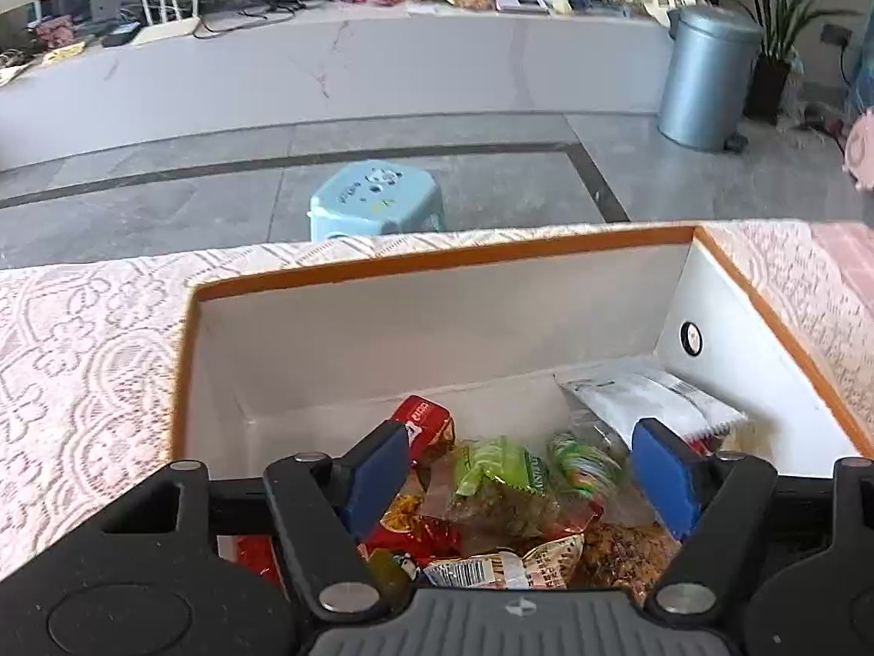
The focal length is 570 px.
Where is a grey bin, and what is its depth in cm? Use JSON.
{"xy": [706, 77], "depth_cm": 143.6}
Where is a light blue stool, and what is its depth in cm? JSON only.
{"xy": [375, 200], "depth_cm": 96.9}
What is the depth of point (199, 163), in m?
1.305
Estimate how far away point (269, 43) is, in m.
1.305
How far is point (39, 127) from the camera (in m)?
1.209
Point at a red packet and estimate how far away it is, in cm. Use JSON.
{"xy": [425, 421], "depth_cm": 31.6}
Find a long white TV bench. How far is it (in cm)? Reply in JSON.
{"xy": [286, 64], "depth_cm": 135.5}
